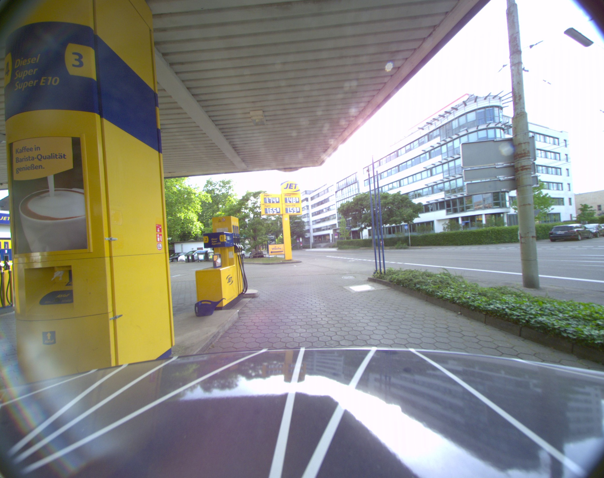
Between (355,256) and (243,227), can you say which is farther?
(243,227)

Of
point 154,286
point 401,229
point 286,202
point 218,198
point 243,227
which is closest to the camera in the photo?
point 154,286

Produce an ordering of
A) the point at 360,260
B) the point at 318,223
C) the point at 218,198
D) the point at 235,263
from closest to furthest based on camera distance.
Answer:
the point at 235,263 < the point at 360,260 < the point at 218,198 < the point at 318,223

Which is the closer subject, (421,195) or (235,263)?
(235,263)

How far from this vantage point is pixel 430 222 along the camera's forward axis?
43.5 m

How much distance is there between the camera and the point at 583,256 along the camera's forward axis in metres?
12.0

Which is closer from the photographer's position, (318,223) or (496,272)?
(496,272)

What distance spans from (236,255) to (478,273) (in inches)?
419

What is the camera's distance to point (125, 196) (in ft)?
7.35

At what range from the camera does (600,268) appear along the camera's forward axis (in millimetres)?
8762

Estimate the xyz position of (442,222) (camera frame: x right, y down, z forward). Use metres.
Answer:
(24.20, -3.33, 36.84)

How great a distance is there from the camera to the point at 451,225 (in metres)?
32.6

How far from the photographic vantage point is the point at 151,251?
2542 millimetres

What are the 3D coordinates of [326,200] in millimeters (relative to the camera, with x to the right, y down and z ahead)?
(8082, -13871, 72549)

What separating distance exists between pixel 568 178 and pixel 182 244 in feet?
259

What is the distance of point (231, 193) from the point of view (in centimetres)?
5790

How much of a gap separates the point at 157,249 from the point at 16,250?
101 centimetres

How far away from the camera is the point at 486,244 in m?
24.3

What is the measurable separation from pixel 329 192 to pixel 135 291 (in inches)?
2782

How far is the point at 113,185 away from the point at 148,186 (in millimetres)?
476

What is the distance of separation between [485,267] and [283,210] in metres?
15.7

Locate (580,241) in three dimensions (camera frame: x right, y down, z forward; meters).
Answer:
(26.49, 0.02, 20.28)

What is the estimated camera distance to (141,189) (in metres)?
2.49
